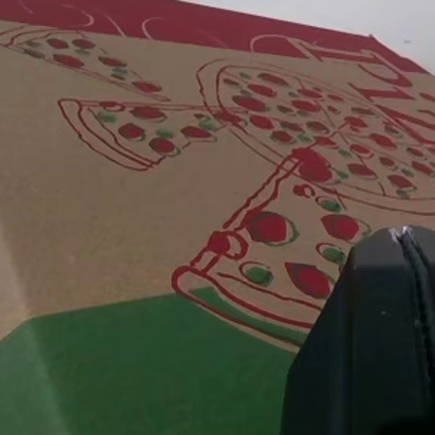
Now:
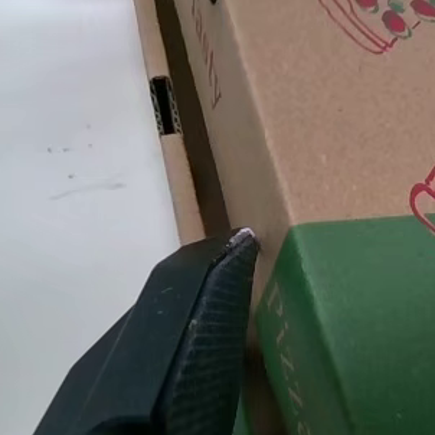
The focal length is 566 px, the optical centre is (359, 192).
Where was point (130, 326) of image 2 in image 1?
on the gripper
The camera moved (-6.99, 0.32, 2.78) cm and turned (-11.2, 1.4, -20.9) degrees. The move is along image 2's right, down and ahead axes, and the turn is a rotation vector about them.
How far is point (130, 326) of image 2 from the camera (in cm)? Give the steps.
In image 1: it moves with the camera, so can't triangulate
Depth by eye ≈ 6.9 cm
